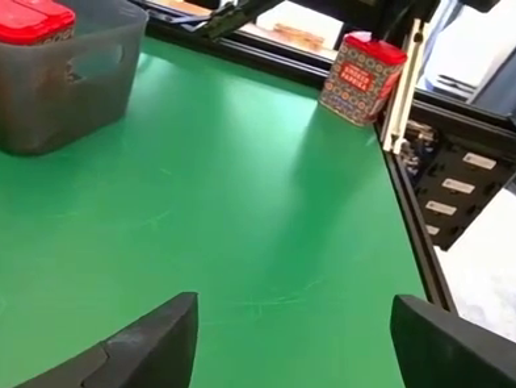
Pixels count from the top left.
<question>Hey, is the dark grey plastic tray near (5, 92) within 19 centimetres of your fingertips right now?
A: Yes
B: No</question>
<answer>B: No</answer>
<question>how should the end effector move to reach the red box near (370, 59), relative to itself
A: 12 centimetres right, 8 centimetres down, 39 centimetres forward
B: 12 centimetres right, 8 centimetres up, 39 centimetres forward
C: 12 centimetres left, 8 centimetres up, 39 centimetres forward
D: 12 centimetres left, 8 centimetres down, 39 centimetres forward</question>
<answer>B: 12 centimetres right, 8 centimetres up, 39 centimetres forward</answer>
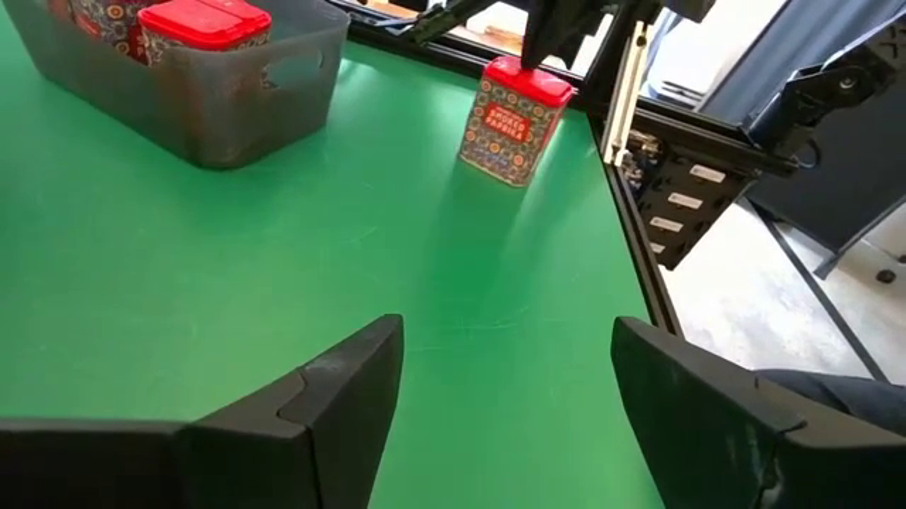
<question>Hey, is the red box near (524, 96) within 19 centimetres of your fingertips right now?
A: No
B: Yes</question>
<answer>A: No</answer>
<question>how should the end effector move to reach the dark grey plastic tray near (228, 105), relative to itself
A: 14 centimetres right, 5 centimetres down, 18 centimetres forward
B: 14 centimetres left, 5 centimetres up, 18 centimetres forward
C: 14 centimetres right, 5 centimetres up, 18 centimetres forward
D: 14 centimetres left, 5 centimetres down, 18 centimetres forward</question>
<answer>B: 14 centimetres left, 5 centimetres up, 18 centimetres forward</answer>
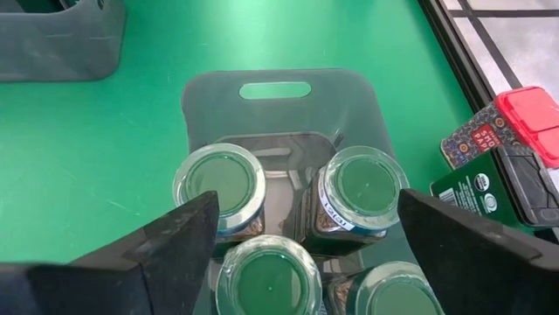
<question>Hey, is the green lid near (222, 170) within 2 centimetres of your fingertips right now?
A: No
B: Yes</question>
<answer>A: No</answer>
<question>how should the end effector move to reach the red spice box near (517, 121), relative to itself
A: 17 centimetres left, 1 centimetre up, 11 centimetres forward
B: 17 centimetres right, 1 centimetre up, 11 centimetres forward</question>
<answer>B: 17 centimetres right, 1 centimetre up, 11 centimetres forward</answer>
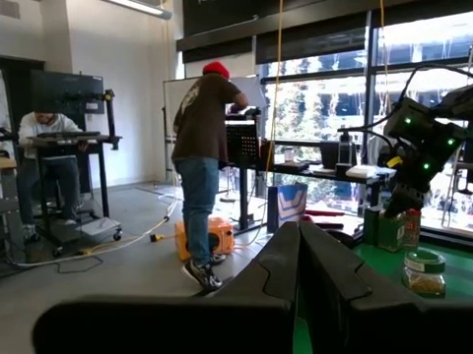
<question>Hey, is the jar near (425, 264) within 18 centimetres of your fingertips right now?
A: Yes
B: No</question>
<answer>B: No</answer>
